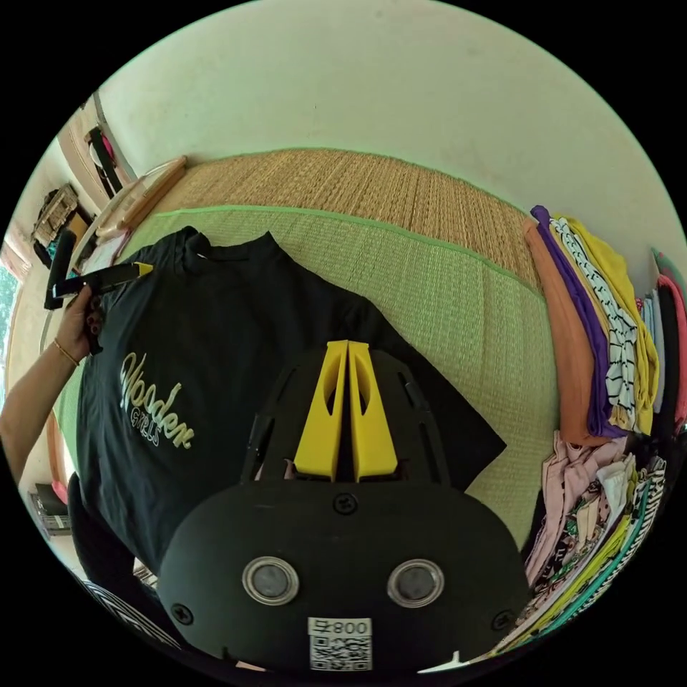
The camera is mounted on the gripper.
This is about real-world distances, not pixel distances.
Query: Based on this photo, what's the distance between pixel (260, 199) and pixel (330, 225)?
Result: I'd say 20.9 cm.
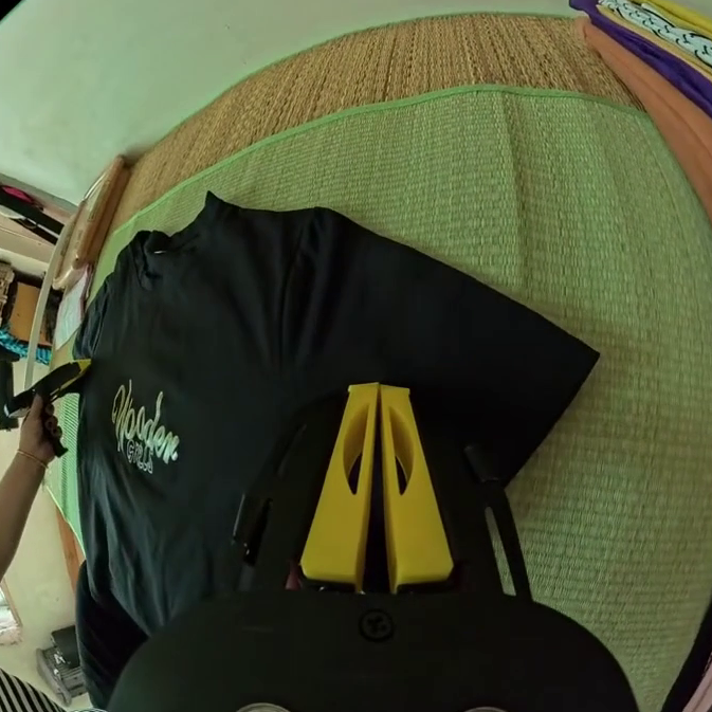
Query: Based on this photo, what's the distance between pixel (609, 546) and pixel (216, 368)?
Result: I'd say 39.6 cm.
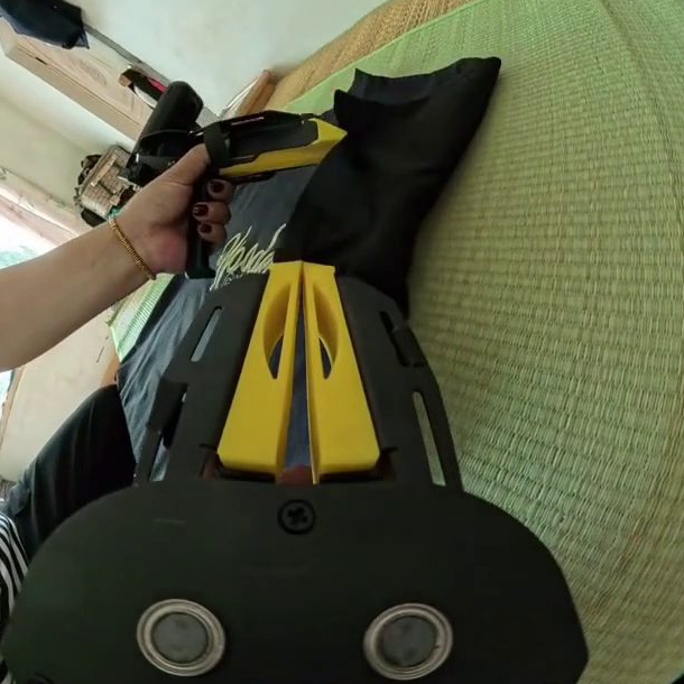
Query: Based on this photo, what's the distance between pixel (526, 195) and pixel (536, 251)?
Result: I'd say 4.7 cm.
